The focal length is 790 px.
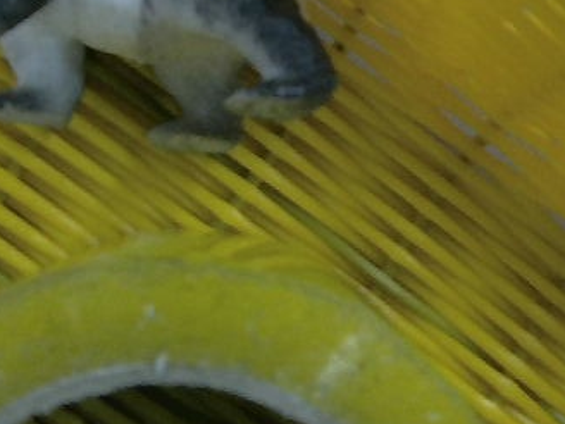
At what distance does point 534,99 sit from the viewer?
13.7cm

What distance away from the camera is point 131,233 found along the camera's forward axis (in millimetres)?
160

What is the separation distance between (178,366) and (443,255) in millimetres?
72

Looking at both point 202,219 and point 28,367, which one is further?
point 202,219

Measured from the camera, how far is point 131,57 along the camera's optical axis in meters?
0.143

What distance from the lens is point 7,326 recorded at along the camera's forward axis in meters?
0.114

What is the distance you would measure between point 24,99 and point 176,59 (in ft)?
0.097

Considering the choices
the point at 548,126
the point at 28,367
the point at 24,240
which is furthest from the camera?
the point at 24,240

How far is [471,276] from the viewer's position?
168 millimetres

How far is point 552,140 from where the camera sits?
144 millimetres

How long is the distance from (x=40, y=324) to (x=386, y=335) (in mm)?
49

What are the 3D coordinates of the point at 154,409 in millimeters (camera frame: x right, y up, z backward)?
(-26, -39, -165)

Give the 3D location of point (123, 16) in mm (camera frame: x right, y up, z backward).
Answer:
(-27, 33, -132)

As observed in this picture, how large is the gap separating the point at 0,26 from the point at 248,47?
0.039 meters

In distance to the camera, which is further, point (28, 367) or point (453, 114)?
point (453, 114)

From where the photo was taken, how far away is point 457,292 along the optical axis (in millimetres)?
168

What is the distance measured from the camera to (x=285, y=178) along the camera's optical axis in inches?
6.42

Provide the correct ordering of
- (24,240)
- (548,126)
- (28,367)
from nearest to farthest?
1. (28,367)
2. (548,126)
3. (24,240)

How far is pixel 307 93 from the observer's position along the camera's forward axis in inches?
4.92

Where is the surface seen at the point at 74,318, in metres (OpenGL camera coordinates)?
(-0.029, -0.014, -0.114)

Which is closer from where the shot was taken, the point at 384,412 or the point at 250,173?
the point at 384,412

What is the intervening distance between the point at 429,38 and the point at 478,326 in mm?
63
